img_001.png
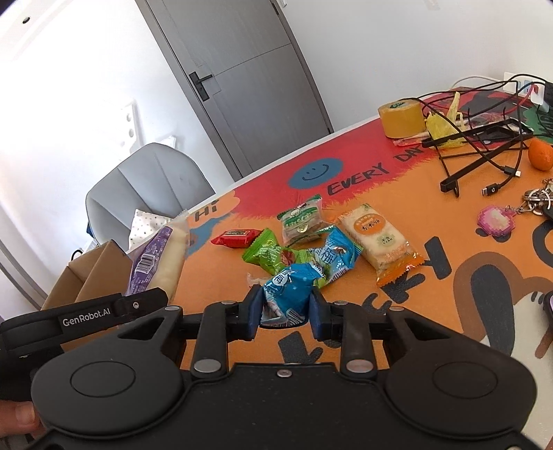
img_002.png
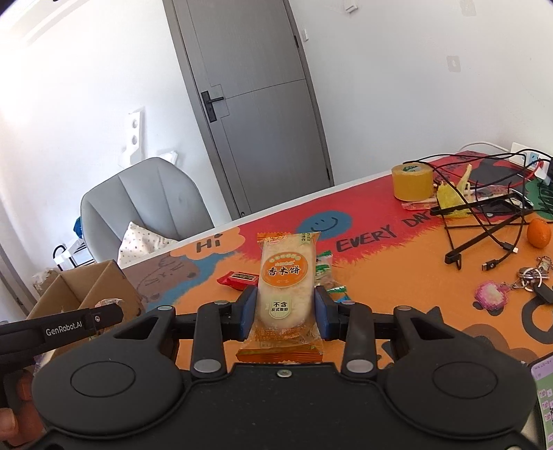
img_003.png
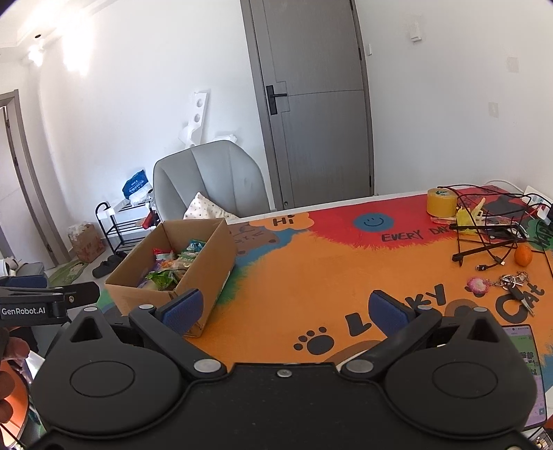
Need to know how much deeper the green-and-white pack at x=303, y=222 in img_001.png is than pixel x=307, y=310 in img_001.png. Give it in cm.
~15 centimetres

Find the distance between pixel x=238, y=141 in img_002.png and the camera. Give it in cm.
~174 centimetres

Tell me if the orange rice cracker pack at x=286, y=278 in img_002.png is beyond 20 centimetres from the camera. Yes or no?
no

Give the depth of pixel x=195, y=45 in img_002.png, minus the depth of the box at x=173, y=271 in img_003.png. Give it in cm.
98 centimetres

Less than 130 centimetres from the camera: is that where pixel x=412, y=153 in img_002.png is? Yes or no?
yes

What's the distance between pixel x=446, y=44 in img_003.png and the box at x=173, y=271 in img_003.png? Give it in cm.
~121 centimetres

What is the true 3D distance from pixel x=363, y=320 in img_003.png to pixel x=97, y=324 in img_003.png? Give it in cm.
~33 centimetres

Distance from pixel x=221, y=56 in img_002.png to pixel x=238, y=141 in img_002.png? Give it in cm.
~63 centimetres

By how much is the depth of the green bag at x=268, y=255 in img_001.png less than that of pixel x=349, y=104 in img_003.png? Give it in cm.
151 centimetres

